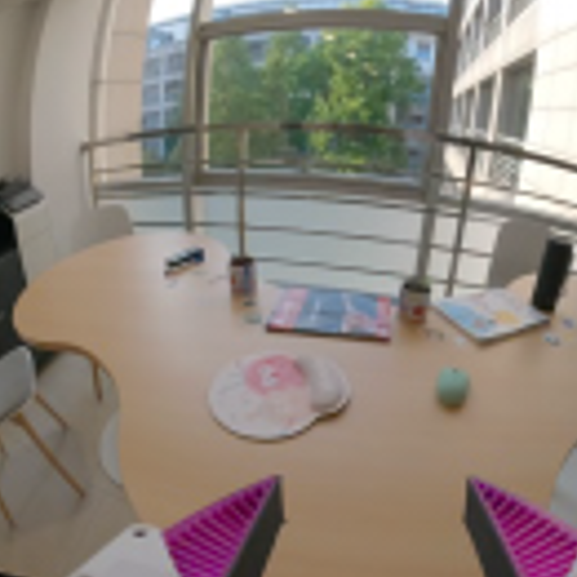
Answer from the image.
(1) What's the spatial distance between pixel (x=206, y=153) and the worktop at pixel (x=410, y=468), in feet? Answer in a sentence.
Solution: The Euclidean distance from pixel (x=206, y=153) to the worktop at pixel (x=410, y=468) measures 7.8ft.
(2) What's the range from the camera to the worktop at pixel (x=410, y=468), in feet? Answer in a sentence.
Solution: From the lens, the worktop at pixel (x=410, y=468) is about 1.7ft away.
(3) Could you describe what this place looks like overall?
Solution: A curved, light wood table stands beside a large window with metal railings, with green trees and pale buildings outside. On the table are a rounded mat with a pink pattern, a small green round object, some flat colourful printed items, two small containers and a tall black cylinder. Chairs stand around it, and two gripper fingers with magenta ridged pads show at the bottom.
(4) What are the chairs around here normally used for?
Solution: Sitting on
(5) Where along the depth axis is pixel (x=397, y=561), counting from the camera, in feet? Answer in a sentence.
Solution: In this image, the depth of pixel (x=397, y=561) is roughly 1.2ft.
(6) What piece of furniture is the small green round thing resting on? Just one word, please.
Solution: Table
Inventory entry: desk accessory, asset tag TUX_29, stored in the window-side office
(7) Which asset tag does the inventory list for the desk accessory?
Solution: The desk accessory's asset tag is TUX_29.
